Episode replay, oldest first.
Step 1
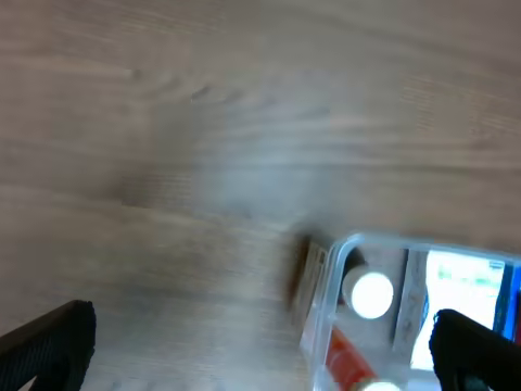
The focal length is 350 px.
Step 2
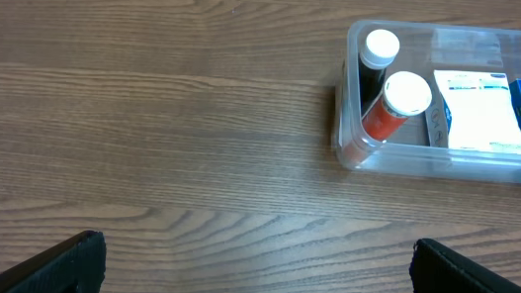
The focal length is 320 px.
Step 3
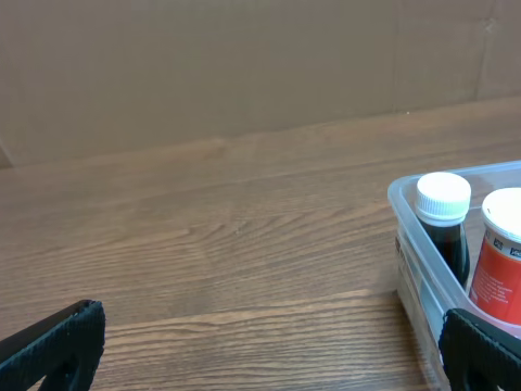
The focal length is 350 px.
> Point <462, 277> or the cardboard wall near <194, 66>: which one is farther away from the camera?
cardboard wall near <194, 66>
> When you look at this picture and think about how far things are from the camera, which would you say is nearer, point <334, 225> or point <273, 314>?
point <273, 314>
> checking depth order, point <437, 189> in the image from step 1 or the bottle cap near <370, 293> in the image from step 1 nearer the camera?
bottle cap near <370, 293> in the image from step 1
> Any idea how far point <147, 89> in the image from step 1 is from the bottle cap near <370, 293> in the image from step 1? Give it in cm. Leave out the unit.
25.3
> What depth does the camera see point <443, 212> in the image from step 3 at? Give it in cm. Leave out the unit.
19.8
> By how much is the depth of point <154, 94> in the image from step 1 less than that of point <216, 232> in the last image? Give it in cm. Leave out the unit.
6.9
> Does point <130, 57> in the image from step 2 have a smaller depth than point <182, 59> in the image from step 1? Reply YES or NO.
NO
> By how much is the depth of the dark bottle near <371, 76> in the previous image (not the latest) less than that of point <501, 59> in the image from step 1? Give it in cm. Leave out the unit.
7.8
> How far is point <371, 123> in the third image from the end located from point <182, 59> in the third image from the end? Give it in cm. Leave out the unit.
19.3
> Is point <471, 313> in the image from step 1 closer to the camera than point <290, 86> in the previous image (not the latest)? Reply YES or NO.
YES
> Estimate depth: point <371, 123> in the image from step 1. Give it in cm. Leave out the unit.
35.4
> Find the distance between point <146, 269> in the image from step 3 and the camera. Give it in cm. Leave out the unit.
35.2
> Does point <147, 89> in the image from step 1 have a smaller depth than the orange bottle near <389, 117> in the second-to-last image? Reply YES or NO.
NO
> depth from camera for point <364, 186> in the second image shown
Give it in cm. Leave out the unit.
35.1
